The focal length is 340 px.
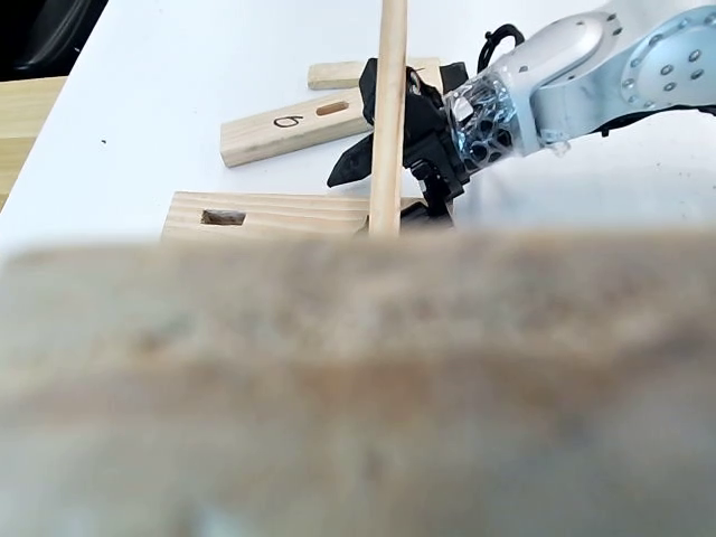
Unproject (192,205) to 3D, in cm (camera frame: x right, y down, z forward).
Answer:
(-14.8, -7.5, 28.7)

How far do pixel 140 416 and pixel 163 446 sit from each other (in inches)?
0.40

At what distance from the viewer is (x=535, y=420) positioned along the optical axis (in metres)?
0.056

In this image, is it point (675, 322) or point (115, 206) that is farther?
point (115, 206)

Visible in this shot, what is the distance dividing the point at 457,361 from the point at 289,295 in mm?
43

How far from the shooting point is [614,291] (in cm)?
8.7

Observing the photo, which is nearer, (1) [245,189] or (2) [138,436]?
(2) [138,436]

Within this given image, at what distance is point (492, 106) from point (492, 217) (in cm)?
9.1

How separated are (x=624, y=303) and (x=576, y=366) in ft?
0.098

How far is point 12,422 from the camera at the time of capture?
63mm

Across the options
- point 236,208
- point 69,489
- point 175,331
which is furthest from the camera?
point 236,208

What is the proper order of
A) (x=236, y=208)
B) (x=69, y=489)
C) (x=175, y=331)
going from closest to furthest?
(x=69, y=489)
(x=175, y=331)
(x=236, y=208)

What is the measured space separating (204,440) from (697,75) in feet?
0.891

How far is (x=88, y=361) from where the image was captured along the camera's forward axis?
0.073 meters

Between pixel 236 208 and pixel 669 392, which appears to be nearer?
pixel 669 392

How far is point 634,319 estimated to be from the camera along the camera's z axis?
7.7 centimetres

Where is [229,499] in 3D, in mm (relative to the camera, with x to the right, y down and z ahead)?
(-19, 29, 48)

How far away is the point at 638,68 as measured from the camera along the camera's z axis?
17.9 centimetres

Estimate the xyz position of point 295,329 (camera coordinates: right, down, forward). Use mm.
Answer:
(-16, 8, 74)

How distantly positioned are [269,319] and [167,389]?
2.4cm

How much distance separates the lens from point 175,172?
30.7 cm

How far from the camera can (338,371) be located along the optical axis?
64 mm

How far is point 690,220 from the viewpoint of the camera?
27.1 cm
